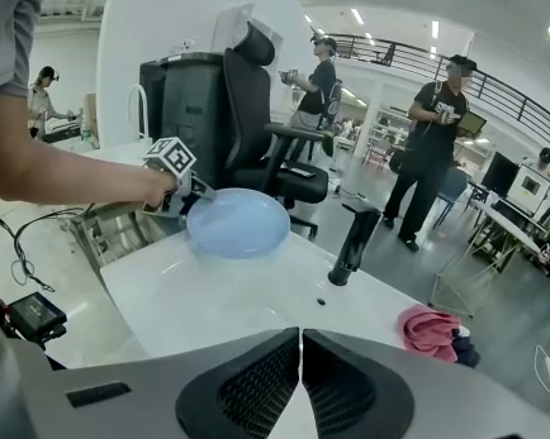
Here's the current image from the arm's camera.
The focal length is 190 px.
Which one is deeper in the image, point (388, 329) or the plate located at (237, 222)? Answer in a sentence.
Comparing how far the plate located at (237, 222) and point (388, 329) are from the camera, the farther is the plate located at (237, 222).
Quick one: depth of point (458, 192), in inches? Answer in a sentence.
From the viewpoint of this photo, point (458, 192) is 71.5 in away.
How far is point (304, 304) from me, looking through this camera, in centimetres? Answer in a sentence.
The distance from the camera to point (304, 304) is 35.2 cm.
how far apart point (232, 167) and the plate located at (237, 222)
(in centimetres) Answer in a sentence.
The 3D distance between point (232, 167) and the plate located at (237, 222) comes to 55.0 cm.
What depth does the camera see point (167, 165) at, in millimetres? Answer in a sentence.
In this image, the depth of point (167, 165) is roughly 375 mm.
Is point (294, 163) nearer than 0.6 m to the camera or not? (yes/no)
no
